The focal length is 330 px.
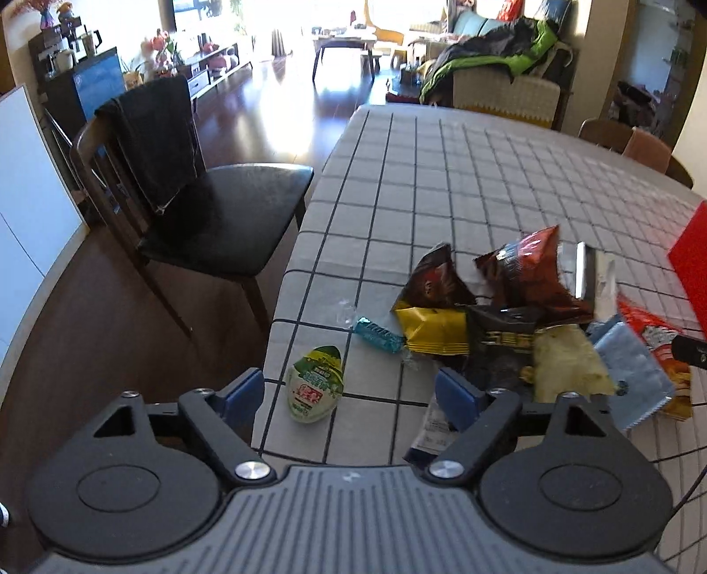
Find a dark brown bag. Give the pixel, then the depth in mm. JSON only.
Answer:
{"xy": [530, 274], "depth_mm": 187}

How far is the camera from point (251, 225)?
71.7cm

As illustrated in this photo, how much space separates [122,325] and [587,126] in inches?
63.53

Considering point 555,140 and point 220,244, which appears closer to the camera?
point 555,140

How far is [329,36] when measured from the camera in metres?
2.346

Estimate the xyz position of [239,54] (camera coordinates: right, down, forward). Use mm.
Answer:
(-1215, -2643, 2799)

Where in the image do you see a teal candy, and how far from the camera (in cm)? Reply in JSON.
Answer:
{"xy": [378, 334], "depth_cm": 21.0}

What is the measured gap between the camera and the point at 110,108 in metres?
0.525

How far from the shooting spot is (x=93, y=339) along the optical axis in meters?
1.005

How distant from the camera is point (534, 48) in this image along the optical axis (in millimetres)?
1280

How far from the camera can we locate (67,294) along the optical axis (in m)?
1.127

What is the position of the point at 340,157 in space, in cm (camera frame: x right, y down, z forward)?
(-1.0, -16.1, 36.6)

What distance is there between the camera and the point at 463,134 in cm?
42.1

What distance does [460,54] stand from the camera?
1378mm

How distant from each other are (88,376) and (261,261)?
35.47 inches

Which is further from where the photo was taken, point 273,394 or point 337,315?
point 337,315

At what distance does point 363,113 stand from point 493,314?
0.410 meters

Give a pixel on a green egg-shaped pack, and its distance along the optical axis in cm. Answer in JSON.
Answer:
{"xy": [315, 383], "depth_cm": 18.0}

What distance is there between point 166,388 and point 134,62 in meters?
2.396

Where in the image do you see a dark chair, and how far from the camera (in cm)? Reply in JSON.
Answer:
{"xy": [212, 208], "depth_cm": 76.2}

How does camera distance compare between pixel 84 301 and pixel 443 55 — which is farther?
pixel 443 55

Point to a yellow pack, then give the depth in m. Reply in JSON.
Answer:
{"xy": [435, 331], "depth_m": 0.190}

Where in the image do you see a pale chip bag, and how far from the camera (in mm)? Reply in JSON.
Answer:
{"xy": [568, 362], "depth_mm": 161}
